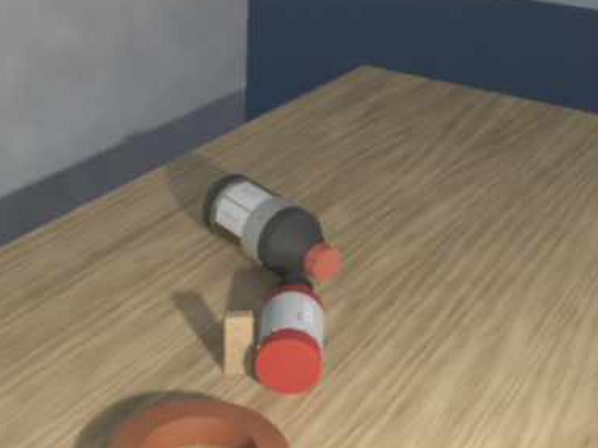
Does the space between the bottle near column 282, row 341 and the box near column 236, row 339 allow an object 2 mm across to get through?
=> Yes
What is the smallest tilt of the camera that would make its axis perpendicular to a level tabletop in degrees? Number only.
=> 63
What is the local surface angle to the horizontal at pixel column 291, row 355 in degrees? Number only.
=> 90
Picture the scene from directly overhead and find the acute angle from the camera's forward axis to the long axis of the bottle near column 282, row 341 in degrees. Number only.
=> 1
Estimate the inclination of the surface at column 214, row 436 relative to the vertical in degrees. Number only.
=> 0
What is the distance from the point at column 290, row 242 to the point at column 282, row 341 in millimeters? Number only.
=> 151
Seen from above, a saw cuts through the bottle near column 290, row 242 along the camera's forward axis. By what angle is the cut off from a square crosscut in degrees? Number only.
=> 51
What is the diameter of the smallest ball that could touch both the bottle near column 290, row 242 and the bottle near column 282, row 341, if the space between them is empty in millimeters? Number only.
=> 22
